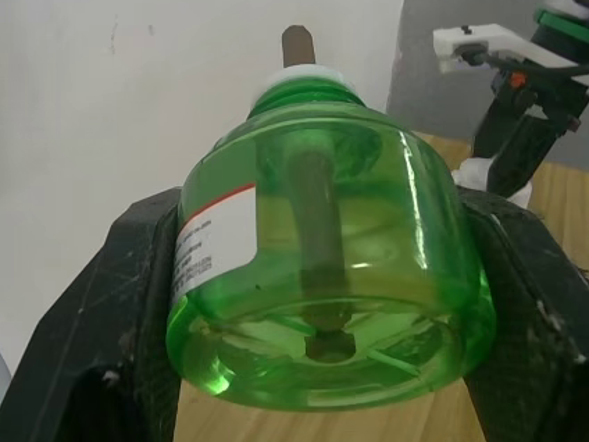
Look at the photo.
### Width of the green bottle please. Give it in millimetres. Reply in plain English.
Approximately 39 mm.

### How far apart, point to point, are the small white cap at [302, 71] and the green bottle at [329, 287]? Give it in millimetres. Reply in plain English.
Just about 47 mm.

### Which of the small white cap at [302, 71] and the green bottle is at the greater distance from the camera? Reply in plain English.
The small white cap is further.

